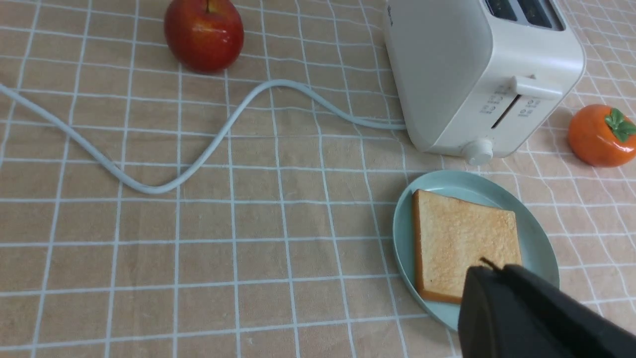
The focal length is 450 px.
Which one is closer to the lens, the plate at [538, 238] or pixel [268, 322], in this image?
Pixel [268, 322]

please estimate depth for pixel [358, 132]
20.2 inches

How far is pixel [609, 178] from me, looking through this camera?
23.5 inches

